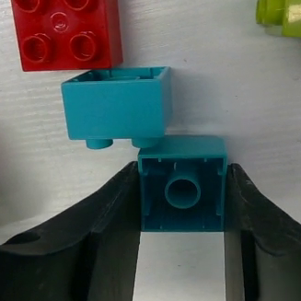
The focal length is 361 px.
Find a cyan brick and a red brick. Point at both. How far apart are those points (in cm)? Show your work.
Cyan brick: pixel (181, 197), depth ≈ 13.5 cm
Red brick: pixel (65, 18), depth ≈ 11.6 cm
Difference in the image plane ≈ 7.2 cm
Depth difference = 13.5 − 11.6 = 1.9 cm
Distance = √(difference in the image plane² + depth difference²) = √(7.2² + 1.9²) = 7.4 cm
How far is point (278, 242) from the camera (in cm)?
7.2
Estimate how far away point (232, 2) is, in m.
0.131
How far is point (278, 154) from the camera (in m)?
0.148
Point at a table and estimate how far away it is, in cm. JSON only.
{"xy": [289, 145], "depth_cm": 14.7}
